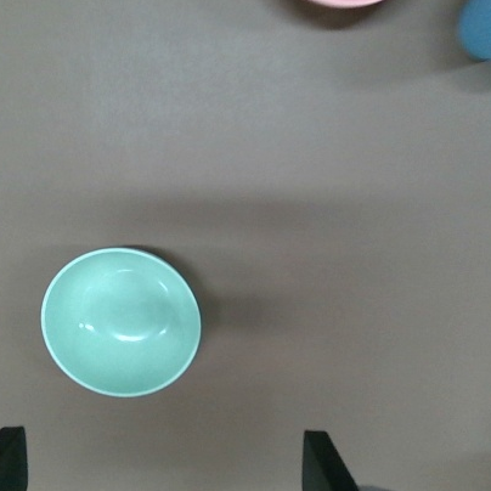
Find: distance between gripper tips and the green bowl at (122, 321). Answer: About 290mm.
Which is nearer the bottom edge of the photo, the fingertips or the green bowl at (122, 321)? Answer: The fingertips.
